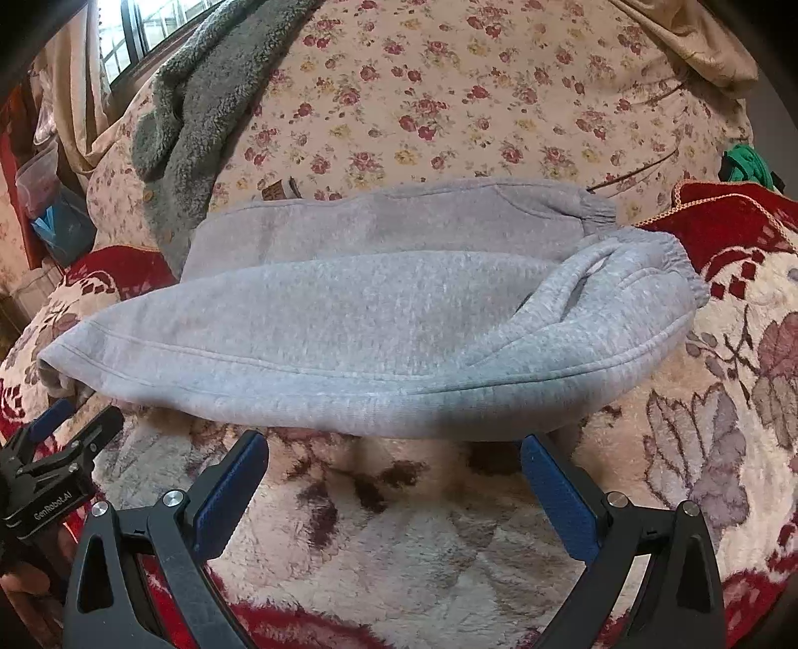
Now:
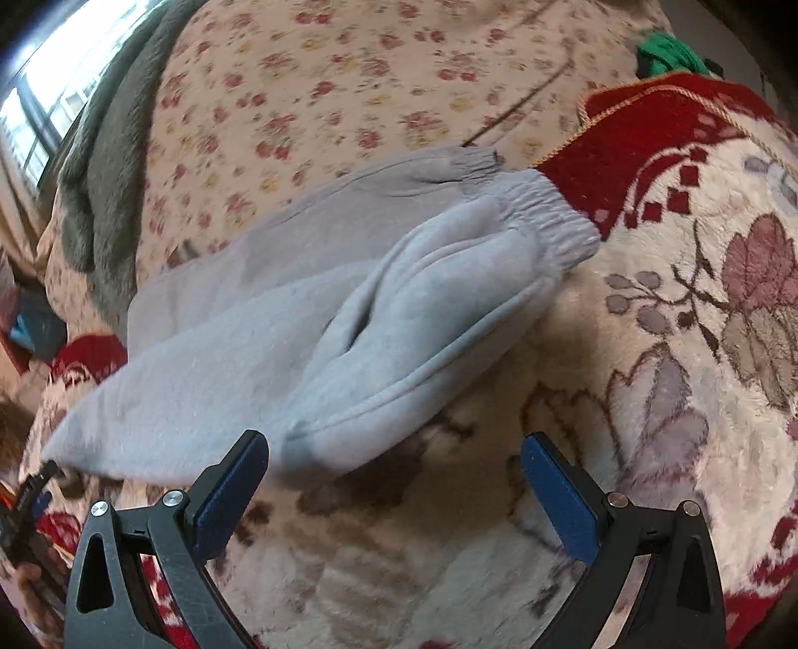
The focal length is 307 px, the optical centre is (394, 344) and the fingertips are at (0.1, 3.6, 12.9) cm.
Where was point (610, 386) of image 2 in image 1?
[693, 402]
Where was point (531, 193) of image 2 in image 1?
[675, 251]
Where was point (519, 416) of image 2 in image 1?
[645, 410]
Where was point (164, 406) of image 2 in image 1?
[249, 335]
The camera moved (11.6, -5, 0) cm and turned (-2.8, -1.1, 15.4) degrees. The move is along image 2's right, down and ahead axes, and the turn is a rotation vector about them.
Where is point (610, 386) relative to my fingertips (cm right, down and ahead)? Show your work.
Same point in image 1: (693, 402)
Lens distortion: too large to triangulate
Estimated depth ≈ 14.5 cm
Right of the camera ≈ 12.6 cm
Down from the camera ≈ 2.4 cm
From the fingertips = (right, down, depth) - fingertips = (12.6, 2.4, 14.5) - (0.1, 3.6, 12.9) = (12.5, -1.2, 1.6) cm
Between the fingers? no
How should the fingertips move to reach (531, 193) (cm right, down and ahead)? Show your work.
Same point in image 1: (675, 251)
Lens distortion: too large to triangulate
Estimated depth ≈ 14.0 cm
Right of the camera ≈ 7.5 cm
Down from the camera ≈ -8.2 cm
From the fingertips = (right, down, depth) - fingertips = (7.5, -8.2, 14.0) - (0.1, 3.6, 12.9) = (7.4, -11.8, 1.1) cm
Between the fingers? no
